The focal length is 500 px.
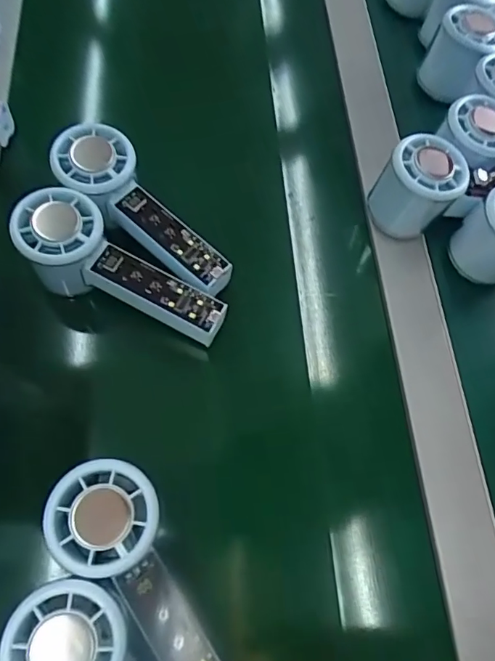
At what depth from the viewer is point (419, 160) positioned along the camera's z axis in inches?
14.18

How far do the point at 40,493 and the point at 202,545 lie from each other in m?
0.30

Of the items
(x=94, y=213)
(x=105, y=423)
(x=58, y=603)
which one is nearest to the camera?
(x=58, y=603)

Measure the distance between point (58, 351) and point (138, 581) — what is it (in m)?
0.39

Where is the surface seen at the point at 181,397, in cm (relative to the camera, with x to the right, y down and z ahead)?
(-8.8, 9.0, 66.9)

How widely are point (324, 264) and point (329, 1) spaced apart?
49.6 cm

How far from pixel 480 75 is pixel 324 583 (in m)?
0.61

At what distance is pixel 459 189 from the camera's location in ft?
1.18

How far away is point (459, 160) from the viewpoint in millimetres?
365

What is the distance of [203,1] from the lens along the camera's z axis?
819 millimetres

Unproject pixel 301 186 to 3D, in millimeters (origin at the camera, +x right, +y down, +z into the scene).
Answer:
(45, -120, 416)

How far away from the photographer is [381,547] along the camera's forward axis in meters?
0.67

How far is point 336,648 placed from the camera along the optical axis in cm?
39.4

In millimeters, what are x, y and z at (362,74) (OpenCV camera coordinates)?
(201, -447, 872)

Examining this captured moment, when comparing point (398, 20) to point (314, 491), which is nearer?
point (398, 20)

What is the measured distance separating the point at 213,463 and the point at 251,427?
0.235 feet

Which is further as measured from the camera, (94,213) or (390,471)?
(390,471)

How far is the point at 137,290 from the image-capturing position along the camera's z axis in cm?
33.9

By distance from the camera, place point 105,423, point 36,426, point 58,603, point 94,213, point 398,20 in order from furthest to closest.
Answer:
point 105,423 > point 398,20 > point 36,426 > point 94,213 > point 58,603

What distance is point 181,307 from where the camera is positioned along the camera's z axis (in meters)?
0.34

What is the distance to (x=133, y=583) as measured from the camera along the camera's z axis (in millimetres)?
266

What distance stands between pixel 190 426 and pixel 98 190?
0.40 m
